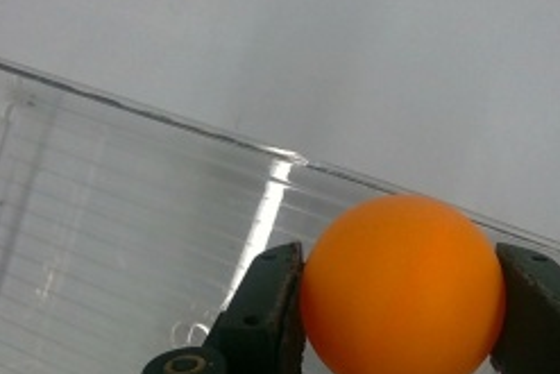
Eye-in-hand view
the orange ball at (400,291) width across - 3.4 centimetres.
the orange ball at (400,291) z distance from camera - 7.5 centimetres.
